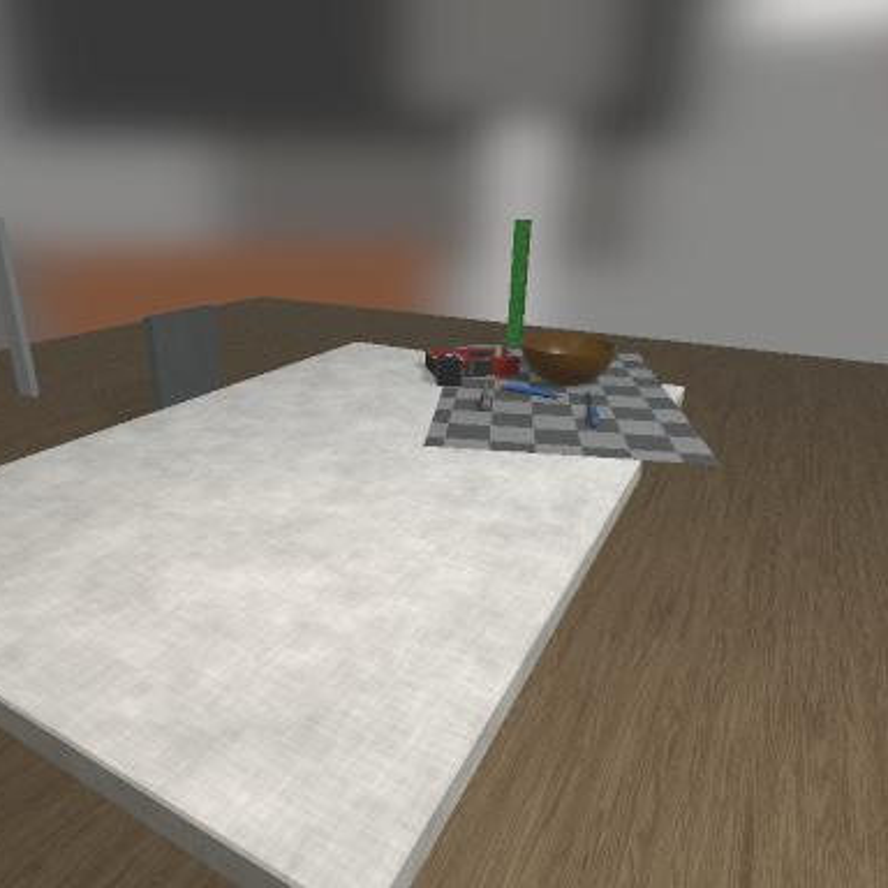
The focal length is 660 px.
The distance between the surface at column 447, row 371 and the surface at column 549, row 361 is 15.9 centimeters.
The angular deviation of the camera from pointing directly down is 68 deg.
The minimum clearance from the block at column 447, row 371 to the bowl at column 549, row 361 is 10.3 centimeters.
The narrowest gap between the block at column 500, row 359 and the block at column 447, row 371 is 1.2 centimeters.
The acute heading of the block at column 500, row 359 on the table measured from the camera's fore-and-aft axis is 74 deg.
